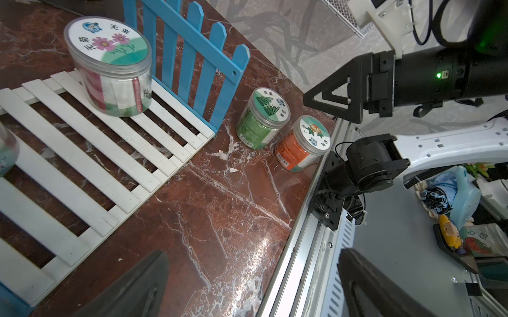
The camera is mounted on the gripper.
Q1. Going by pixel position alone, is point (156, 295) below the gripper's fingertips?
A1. yes

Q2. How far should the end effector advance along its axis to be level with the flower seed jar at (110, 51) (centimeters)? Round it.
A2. 18 cm

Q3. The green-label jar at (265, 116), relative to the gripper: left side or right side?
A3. right

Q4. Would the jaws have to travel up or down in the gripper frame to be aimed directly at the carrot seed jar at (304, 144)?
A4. down

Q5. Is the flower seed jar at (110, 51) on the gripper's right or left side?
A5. left

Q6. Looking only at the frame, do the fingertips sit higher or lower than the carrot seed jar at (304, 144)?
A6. lower

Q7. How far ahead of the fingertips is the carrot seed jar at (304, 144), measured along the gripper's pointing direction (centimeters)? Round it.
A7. 24 cm

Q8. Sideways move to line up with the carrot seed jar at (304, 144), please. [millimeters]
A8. right by 97 mm

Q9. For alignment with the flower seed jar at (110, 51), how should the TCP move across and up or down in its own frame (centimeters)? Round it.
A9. left by 17 cm; up by 10 cm

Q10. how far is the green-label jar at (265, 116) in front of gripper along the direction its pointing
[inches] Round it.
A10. 10 in

